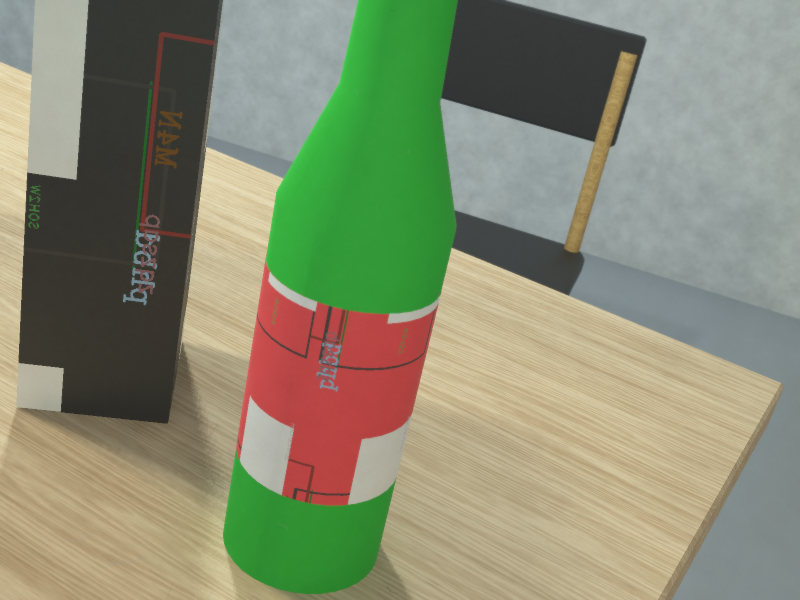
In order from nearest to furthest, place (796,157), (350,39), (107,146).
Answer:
(350,39), (107,146), (796,157)

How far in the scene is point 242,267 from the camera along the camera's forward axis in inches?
23.74

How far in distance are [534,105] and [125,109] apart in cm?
148.3

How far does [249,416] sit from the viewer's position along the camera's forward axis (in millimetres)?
357

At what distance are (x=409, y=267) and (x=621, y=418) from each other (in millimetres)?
249

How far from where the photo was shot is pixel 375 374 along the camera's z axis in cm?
33.5

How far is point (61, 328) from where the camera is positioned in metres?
0.422

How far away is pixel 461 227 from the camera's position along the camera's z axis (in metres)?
1.864

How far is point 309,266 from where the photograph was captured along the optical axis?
0.320m

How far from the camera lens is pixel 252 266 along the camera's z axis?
1.991 feet

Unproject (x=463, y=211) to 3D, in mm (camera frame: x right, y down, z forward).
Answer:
(200, -278, 3263)

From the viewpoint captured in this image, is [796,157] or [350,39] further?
[796,157]

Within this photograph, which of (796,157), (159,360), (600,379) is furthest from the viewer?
(796,157)

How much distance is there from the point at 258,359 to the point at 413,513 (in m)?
0.117

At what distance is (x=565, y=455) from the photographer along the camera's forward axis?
490 millimetres

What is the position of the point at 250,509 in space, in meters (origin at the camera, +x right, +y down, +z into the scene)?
(-0.053, 0.074, 0.366)

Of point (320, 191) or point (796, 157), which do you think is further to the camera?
point (796, 157)

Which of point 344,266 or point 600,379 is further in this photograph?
point 600,379

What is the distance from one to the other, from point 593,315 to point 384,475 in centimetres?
30.9

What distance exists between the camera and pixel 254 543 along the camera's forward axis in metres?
0.369

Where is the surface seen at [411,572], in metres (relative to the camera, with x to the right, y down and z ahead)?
(0.004, 0.103, 0.394)

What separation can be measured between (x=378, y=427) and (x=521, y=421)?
0.177 meters

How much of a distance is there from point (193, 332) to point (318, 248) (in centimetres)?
22.4
